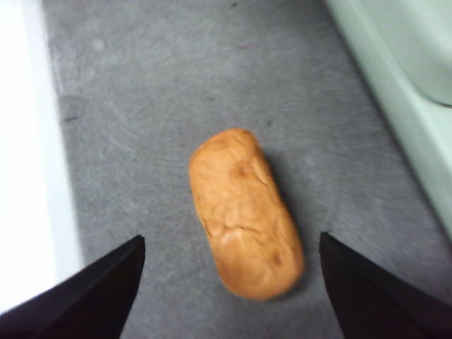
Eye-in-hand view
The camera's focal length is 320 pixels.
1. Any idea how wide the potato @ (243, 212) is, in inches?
1.7
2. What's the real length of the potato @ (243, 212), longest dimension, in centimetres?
9.1
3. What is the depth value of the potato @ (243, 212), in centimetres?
15.7
